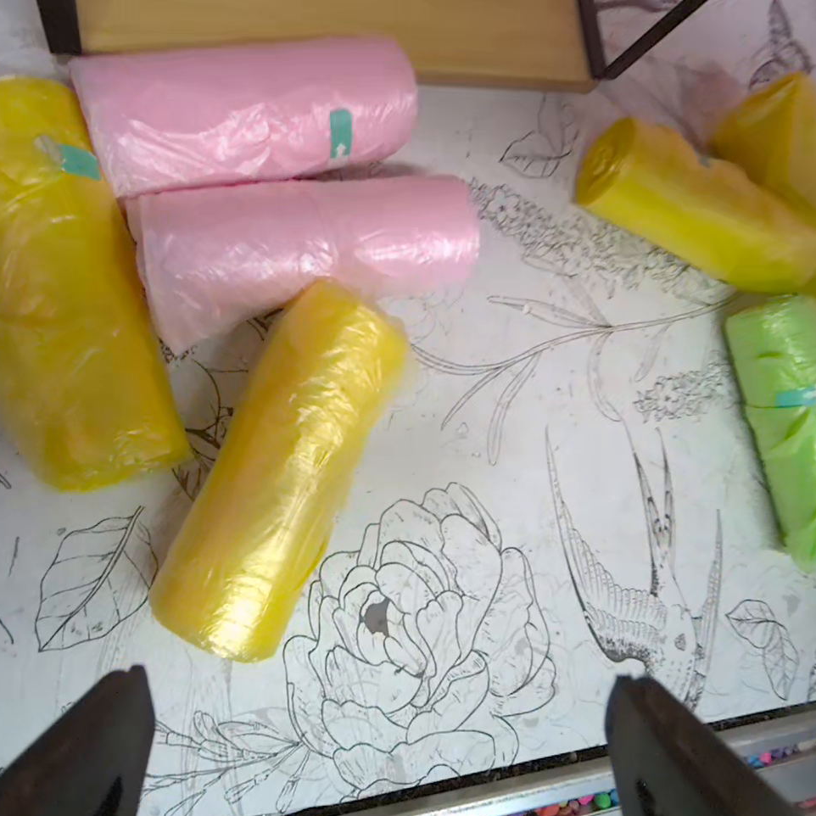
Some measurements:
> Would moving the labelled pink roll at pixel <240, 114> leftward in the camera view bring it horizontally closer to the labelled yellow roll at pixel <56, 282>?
yes
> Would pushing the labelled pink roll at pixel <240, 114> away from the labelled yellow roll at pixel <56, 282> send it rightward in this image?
yes
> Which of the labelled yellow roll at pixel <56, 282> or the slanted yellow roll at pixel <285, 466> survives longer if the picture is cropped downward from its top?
the slanted yellow roll
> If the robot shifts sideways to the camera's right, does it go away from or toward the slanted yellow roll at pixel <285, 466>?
away from
